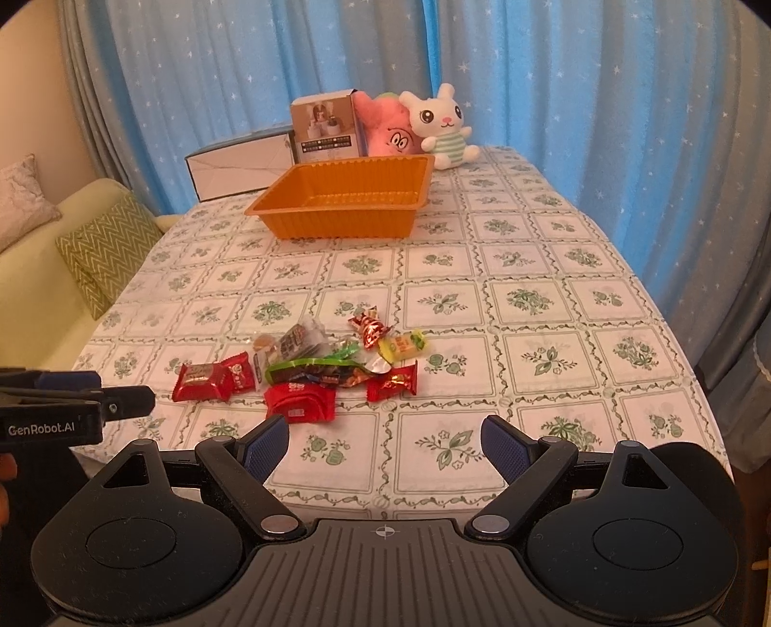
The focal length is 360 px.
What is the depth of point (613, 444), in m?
0.246
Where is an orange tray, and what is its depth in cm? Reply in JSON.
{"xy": [381, 210], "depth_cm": 45.4}
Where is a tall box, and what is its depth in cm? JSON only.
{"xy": [327, 131], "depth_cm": 67.5}
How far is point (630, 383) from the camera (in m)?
0.284
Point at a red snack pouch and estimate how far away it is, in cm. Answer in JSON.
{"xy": [202, 382], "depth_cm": 31.7}
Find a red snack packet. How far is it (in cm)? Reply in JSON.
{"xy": [386, 386], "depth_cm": 30.8}
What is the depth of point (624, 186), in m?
0.767
